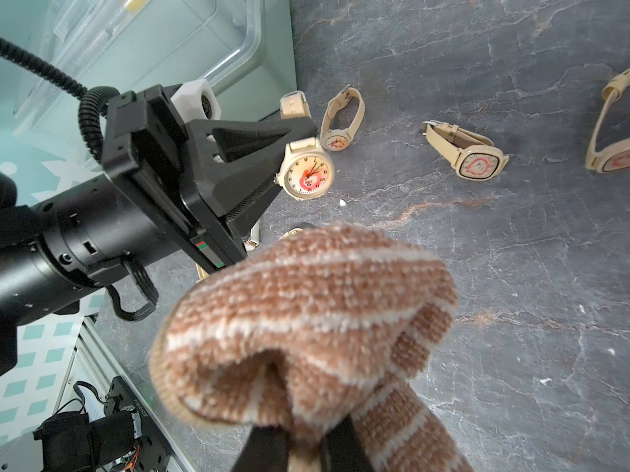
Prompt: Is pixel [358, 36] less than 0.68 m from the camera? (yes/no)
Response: Yes.

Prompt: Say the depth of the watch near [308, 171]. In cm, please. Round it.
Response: Roughly 15 cm.

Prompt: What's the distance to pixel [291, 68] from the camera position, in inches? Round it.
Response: 15 in or so.

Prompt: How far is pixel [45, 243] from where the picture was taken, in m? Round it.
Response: Its depth is about 0.13 m.

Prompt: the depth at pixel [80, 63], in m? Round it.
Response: Approximately 0.29 m.

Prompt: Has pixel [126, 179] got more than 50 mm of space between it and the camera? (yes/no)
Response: Yes.

